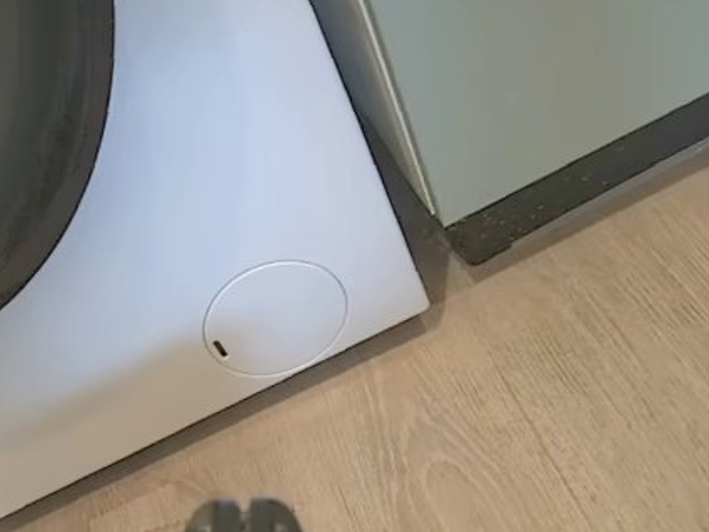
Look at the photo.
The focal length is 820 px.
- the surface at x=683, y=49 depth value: 62.9 cm
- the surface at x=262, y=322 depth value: 63.4 cm
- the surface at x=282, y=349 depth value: 65.8 cm
